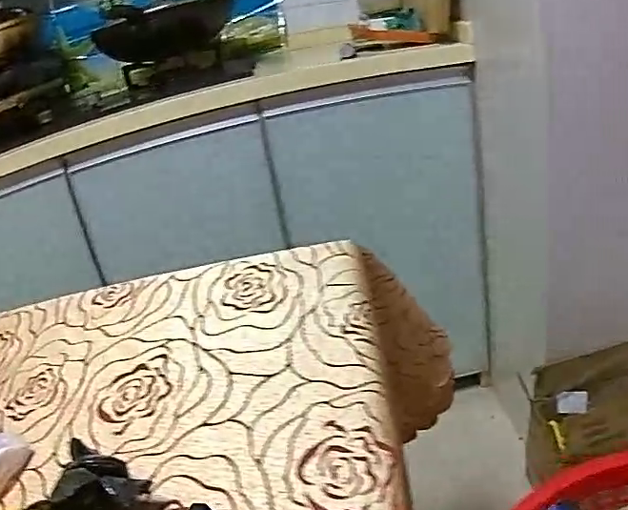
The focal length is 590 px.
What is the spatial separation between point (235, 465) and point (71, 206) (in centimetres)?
85.5

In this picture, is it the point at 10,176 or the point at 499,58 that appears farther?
the point at 10,176

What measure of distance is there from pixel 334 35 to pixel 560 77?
799mm

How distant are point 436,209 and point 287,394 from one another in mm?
828

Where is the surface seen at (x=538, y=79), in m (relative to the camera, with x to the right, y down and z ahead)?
(0.313, -0.265, 0.781)

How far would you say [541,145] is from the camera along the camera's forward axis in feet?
2.708

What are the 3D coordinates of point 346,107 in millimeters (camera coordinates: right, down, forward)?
(52, -263, 1019)

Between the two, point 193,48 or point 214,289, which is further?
point 193,48

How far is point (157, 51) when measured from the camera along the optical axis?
1.150 m

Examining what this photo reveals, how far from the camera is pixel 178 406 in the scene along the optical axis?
354mm

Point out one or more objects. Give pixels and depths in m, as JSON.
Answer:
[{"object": "cardboard box", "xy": [608, 400], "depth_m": 0.895}]

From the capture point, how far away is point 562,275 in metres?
0.897

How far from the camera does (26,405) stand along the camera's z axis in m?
0.392

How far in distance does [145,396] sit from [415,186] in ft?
2.654

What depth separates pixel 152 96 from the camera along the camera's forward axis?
1059mm

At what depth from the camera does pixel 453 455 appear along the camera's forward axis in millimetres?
1162

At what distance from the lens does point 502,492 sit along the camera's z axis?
1039 millimetres

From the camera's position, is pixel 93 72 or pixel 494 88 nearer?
pixel 494 88
